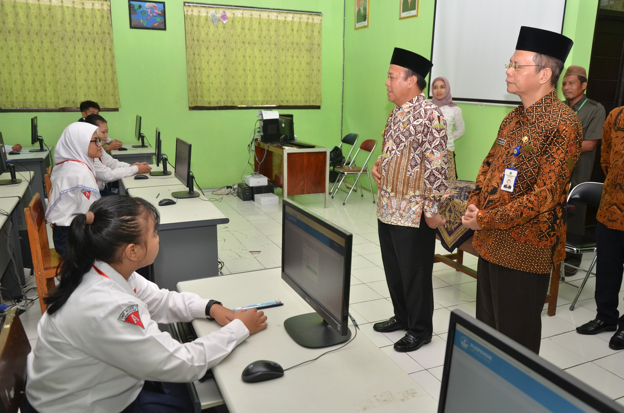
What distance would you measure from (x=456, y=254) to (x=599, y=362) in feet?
5.09

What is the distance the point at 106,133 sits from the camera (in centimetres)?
527

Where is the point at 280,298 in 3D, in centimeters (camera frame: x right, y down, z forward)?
(-13, 37, 189)

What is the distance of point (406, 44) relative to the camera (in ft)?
20.0

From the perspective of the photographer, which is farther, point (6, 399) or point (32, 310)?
point (32, 310)

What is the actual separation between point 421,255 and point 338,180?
4.95 metres

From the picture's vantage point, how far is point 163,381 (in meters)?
1.36

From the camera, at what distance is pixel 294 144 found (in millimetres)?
6547

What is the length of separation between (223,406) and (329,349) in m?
0.56

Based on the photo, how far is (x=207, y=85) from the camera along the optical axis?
6.97 metres

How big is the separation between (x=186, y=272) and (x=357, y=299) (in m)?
1.27

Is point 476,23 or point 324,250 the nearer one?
point 324,250

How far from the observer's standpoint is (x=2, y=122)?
6.21 m

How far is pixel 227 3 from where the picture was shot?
6.84 m

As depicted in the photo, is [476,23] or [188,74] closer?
[476,23]

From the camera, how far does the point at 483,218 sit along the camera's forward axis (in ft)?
6.51

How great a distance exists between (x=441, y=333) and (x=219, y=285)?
165cm

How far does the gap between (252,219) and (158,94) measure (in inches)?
104

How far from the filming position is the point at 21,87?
6.14 m

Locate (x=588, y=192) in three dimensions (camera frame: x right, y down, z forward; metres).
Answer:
(1.99, -0.10, 3.33)

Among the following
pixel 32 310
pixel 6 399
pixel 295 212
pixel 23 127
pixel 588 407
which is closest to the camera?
pixel 588 407

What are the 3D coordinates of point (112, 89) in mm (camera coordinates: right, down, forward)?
(-2819, -1659, 6543)

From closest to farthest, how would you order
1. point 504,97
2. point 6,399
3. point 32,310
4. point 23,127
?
point 6,399, point 32,310, point 504,97, point 23,127
